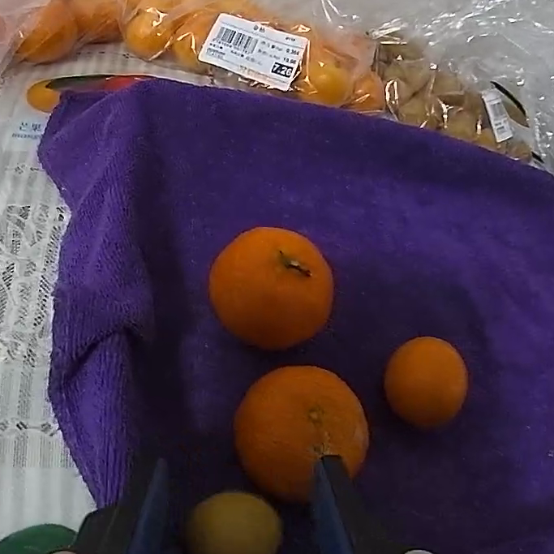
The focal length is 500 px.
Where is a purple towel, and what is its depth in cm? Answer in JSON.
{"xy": [457, 242], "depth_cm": 24.3}
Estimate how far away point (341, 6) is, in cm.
26.9
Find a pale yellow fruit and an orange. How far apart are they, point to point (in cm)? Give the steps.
Pale yellow fruit: pixel (231, 531), depth ≈ 12.4 cm
Orange: pixel (298, 414), depth ≈ 13.7 cm
Difference across the image ≈ 3.5 cm
Depth difference = 13.7 - 12.4 = 1.3 cm
Total distance = sqrt(difference across the image^2 + depth difference^2) = sqrt(3.5^2 + 1.3^2) = 3.7 cm
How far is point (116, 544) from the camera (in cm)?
8.1
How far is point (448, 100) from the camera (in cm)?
27.6
